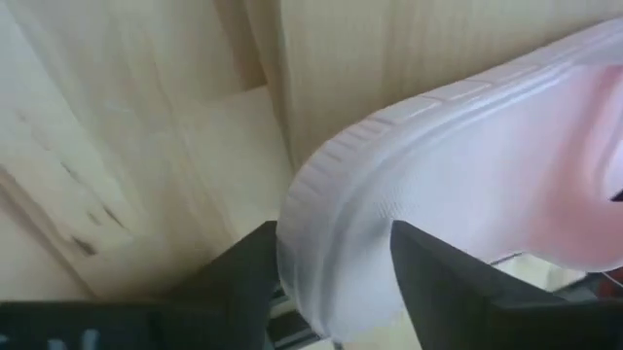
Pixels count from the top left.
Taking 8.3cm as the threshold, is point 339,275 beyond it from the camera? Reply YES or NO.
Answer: YES
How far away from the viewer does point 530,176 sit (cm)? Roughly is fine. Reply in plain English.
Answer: Along the camera's viewing axis, point 530,176 is 19cm out.
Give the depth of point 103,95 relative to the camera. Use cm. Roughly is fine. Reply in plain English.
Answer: Seen from the camera, point 103,95 lies at a depth of 15cm.
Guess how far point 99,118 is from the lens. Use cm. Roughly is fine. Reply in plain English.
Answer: In camera coordinates, point 99,118 has a depth of 15cm.
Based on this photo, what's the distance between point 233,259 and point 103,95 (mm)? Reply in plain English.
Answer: Straight-line distance, point 233,259 to point 103,95: 121mm.
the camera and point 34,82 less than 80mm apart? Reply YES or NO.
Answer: NO
